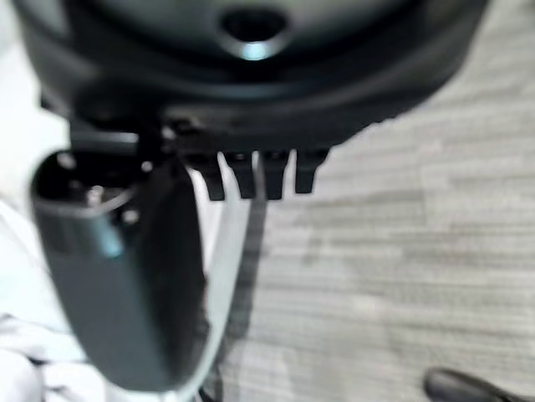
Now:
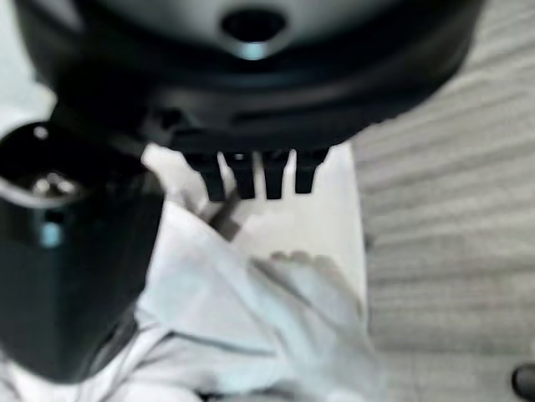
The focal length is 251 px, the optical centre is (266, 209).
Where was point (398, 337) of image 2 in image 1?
[266, 333]
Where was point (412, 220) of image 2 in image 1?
[305, 240]
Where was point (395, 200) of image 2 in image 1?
[299, 219]
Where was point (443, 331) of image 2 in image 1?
[299, 334]
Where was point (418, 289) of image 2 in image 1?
[292, 297]
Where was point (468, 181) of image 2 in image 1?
[355, 216]
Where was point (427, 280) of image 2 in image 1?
[301, 292]
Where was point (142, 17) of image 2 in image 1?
on the gripper
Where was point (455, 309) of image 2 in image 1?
[312, 318]
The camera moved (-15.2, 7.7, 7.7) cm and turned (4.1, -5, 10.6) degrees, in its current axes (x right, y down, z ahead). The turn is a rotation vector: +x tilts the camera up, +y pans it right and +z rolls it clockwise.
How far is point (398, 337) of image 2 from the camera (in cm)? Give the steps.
In image 1: (266, 333)
Lens distortion: small
Corrected for the turn = (266, 333) rotated by (-4.1, 5, -10.6) degrees = (314, 353)
Parallax in x = 314 - 398 = -84 px
Pixels from centre = 314 - 266 = 48 px
Depth = (focal length * move right - pixels from centre * move ahead) / parallax = (251 * (-15.2) - 48 * 7.7) / (-84) = (-3815.2 - 369.6) / (-84) = -4184.8 / (-84) = 49.8 cm
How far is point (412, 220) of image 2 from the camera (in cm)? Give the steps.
In image 1: (305, 240)
Lens distortion: small
Corrected for the turn = (305, 240) rotated by (-4.1, 5, -10.6) degrees = (335, 249)
Parallax in x = 335 - 412 = -77 px
Pixels from centre = 335 - 266 = 69 px
Depth = (focal length * move right - pixels from centre * move ahead) / parallax = (251 * (-15.2) - 69 * 7.7) / (-77) = (-3815.2 - 531.3) / (-77) = -4346.5 / (-77) = 56.4 cm
